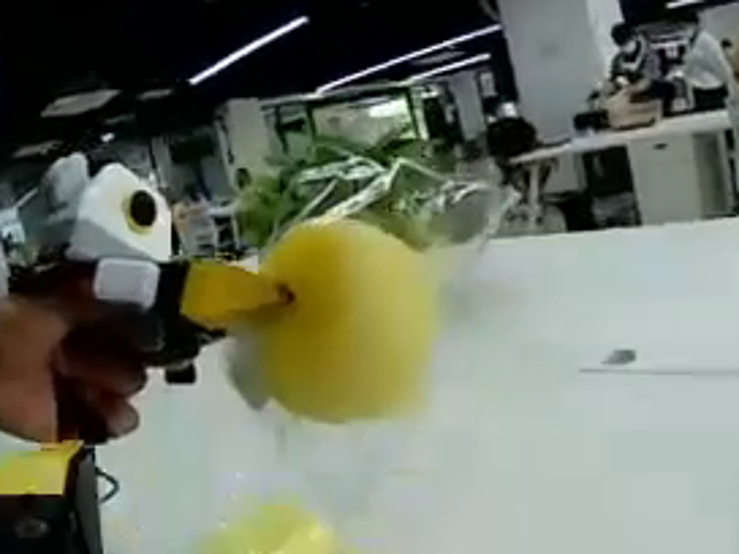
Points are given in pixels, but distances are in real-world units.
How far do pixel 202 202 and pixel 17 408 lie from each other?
569.1cm

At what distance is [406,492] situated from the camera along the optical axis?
48.4cm

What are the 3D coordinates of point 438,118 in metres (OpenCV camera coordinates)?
(0.652, -1.514, 5.286)

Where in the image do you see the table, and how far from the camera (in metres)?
[705, 484], 0.355 metres

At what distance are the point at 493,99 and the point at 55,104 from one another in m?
4.312

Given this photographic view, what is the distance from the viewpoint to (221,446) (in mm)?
660

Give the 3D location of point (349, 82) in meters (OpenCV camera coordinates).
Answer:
(-0.223, -1.900, 5.407)

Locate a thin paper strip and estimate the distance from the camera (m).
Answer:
(718, 362), 0.508 m

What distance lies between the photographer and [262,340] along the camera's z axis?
0.817ft

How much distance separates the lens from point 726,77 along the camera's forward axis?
323.4cm

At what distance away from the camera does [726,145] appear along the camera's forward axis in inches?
111.33

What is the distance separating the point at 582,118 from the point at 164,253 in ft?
16.025

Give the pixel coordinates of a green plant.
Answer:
(351, 191)

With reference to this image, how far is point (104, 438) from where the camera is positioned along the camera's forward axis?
299 mm

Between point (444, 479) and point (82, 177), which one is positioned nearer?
point (82, 177)

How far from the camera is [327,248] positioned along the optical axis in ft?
0.753

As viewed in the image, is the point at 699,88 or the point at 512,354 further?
the point at 699,88

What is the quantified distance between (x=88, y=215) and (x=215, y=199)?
5.679 meters

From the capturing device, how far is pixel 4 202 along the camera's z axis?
14.813 feet

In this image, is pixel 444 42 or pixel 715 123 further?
pixel 444 42
